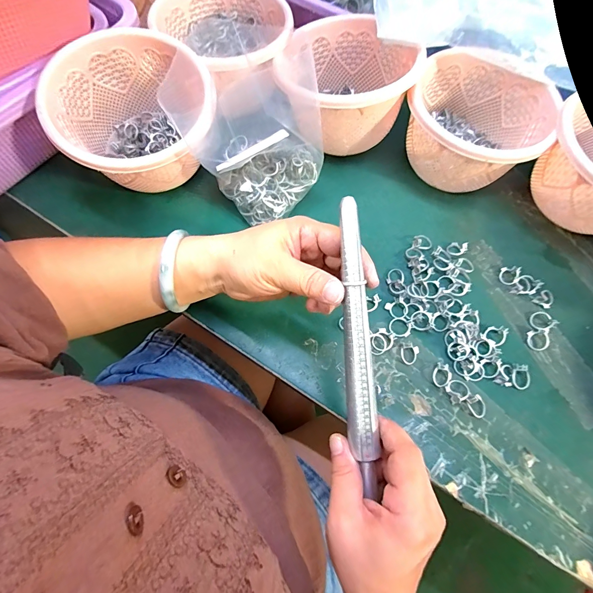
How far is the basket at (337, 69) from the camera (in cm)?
35.8
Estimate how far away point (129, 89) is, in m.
0.285
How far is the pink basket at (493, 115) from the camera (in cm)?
36.0
